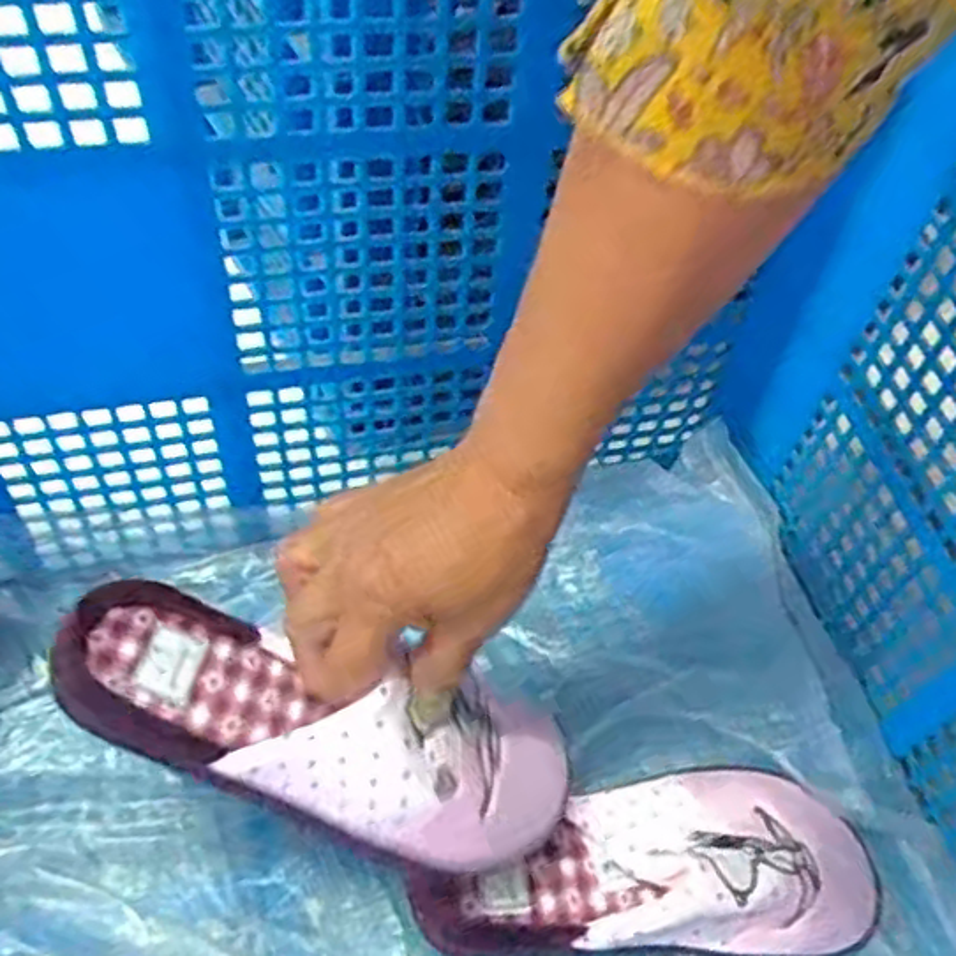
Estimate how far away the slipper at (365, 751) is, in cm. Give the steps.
Edges: (62, 625), (563, 813)
True size across the line of sight ≈ 23.4 cm
Apparent size = √((563 - 62)² + (813 - 625)²) = 535 px
Focal length ≈ 980 px
Depth = focal length · true size / apparent size = 980 · 23.4 / 535 = 42.9 cm
